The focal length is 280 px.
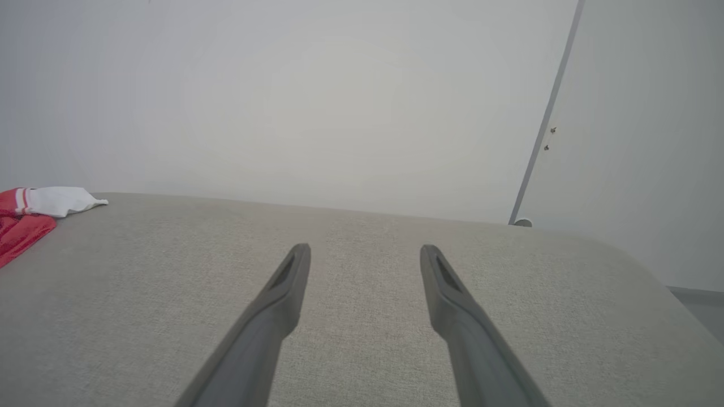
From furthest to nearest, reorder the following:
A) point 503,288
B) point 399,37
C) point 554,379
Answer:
point 399,37, point 503,288, point 554,379

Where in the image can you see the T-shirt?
[28, 225]

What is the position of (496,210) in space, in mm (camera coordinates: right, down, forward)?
(301, -33, 622)

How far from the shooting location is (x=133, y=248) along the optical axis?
361 millimetres

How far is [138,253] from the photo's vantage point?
1.154 feet

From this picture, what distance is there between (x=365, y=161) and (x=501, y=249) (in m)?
0.338

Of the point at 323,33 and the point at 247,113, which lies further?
the point at 247,113

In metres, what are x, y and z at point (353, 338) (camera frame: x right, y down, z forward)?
(-0.008, 0.104, 0.253)

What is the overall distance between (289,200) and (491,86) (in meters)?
0.492

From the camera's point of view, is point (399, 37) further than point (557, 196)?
No

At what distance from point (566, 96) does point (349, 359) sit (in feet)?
2.109

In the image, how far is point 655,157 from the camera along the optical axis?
0.573m

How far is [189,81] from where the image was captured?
1.887 feet

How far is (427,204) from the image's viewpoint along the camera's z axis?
25.14 inches

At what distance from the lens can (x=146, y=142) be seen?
0.658 m

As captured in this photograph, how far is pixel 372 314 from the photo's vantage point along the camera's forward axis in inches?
10.88

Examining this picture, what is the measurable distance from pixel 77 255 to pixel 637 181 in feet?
3.381

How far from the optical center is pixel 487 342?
0.068 meters
